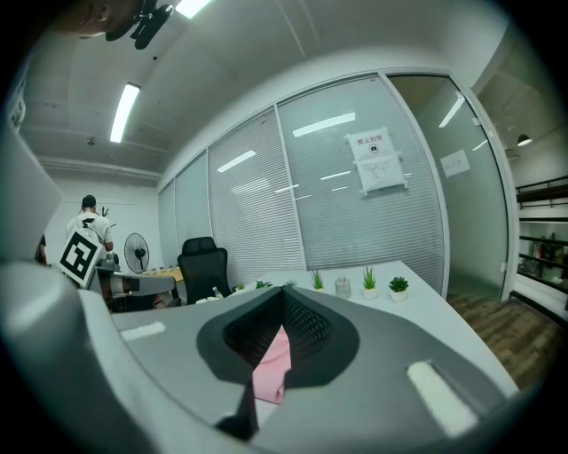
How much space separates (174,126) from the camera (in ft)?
6.520

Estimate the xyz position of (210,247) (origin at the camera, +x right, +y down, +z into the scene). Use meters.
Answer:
(-0.748, 0.269, 1.248)

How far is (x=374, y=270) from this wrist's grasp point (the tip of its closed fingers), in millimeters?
842

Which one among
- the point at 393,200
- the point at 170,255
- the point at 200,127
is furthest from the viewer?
the point at 170,255

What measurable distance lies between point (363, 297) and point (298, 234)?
66.7cm

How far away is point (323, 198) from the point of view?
0.989m

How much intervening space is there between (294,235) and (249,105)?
1.618 metres

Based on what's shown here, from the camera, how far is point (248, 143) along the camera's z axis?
129.2cm

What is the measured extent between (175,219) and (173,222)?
0.363ft

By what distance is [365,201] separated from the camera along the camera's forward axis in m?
0.863

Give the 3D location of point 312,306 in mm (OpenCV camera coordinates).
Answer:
(18, 53, 74)

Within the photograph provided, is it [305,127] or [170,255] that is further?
[170,255]

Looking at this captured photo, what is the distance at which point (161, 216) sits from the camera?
2394 mm

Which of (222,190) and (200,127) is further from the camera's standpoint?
(200,127)

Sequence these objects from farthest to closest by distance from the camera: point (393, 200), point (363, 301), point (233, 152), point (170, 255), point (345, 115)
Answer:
point (170, 255) > point (233, 152) > point (345, 115) > point (393, 200) > point (363, 301)

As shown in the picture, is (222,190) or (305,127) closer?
(305,127)

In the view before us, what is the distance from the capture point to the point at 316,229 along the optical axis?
1017 mm

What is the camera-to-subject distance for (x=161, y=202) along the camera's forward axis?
7.862 ft

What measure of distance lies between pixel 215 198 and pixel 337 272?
1.512 m

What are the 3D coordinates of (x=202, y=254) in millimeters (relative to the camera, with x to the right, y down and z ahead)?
(-837, 335, 1230)

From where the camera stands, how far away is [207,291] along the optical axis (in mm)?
1144

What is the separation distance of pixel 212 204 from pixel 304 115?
55.39 inches

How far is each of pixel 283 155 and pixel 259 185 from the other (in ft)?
1.155

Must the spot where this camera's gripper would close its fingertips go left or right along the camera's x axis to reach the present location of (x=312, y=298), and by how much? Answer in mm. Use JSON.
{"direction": "right", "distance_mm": 26}

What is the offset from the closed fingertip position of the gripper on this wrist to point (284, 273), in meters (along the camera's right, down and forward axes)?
(0.006, 0.361, 0.915)

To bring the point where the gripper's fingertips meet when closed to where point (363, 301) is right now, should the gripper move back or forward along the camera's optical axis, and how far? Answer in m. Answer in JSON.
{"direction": "forward", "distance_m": 0.331}

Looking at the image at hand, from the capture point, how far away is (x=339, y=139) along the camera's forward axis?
91.8cm
